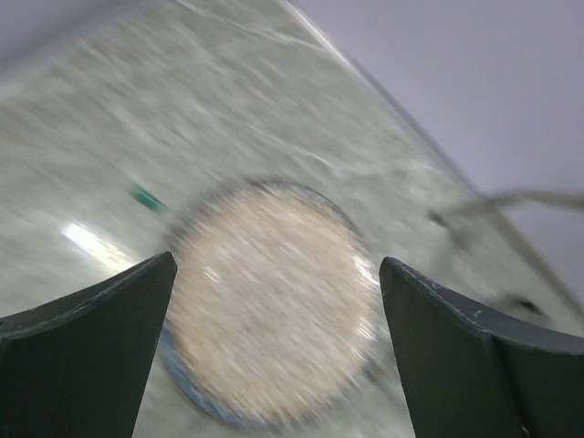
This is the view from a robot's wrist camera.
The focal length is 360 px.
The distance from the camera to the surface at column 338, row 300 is 444 mm.
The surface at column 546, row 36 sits 404 mm from the camera.
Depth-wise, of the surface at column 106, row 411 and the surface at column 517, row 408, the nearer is the surface at column 517, row 408.
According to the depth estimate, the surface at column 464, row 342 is 76 mm from the camera.
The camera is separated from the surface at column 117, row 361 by 102 mm.
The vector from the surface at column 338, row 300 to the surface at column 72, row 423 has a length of 381 mm.
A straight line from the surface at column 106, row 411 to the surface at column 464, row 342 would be 94 mm long.
